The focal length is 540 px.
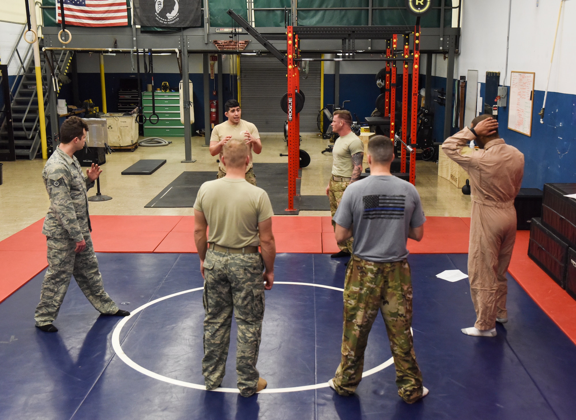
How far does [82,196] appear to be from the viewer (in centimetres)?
474

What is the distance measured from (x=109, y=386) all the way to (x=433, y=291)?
3349 mm

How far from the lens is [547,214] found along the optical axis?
6.20 metres

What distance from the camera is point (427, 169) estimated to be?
12.7 meters

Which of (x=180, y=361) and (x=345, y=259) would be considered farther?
(x=345, y=259)

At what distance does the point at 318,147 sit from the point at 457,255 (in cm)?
968

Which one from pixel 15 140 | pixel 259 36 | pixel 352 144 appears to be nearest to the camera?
pixel 352 144

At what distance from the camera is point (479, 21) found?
36.8ft

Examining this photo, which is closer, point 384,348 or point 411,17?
point 384,348

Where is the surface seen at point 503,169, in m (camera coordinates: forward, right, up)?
(4.34, 1.73, 0.32)

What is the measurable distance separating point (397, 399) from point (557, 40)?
19.8ft

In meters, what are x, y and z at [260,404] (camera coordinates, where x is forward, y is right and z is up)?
(3.73, -0.19, -1.34)

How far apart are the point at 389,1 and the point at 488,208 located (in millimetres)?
9313

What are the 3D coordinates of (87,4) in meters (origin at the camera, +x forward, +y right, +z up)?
(12.73, -4.72, 4.84)

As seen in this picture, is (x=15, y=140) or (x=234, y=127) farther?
(x=15, y=140)

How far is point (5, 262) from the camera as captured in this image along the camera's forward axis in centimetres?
650

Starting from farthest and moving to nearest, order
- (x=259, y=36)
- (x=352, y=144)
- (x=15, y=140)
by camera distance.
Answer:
(x=15, y=140), (x=259, y=36), (x=352, y=144)

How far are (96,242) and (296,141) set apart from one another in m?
3.35

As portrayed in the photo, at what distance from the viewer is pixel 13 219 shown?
28.0 feet

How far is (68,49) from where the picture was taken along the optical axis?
1245 centimetres

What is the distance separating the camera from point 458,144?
4324 mm

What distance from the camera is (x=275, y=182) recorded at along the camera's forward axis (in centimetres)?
1127

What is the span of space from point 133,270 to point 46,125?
9853 millimetres
